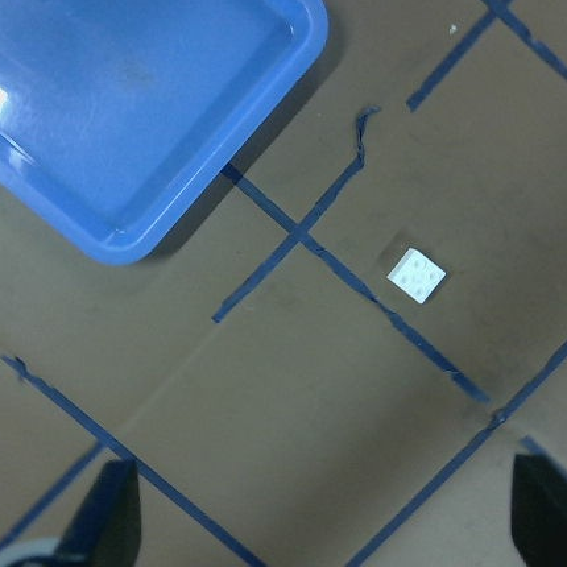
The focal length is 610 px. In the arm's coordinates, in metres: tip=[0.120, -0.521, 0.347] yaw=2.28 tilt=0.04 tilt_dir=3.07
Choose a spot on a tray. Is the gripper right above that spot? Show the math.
Tray: at (99, 69)
Where the gripper would land: (280, 293)
Gap right in the image ≈ -0.141 m
Gap up in the image ≈ 0.184 m
Image right, in the arm's axes = (cos(yaw), sin(yaw)) = (cos(2.28), sin(2.28)) = (-0.651, 0.759)
Image up, in the arm's axes = (-sin(yaw), cos(yaw)) = (-0.759, -0.651)
Move = gap right * image right + gap up * image up = -0.141 * (-0.651, 0.759) + 0.184 * (-0.759, -0.651) = (-0.048, -0.227) m
New position = tip + move = (0.120, -0.521) + (-0.048, -0.227) = (0.072, -0.748) m
Length of the move = sqrt((-0.048)^2 + (-0.227)^2) = 0.232 m
Lined up (within 0.02 m)? 0.232 >= 0.02, so no
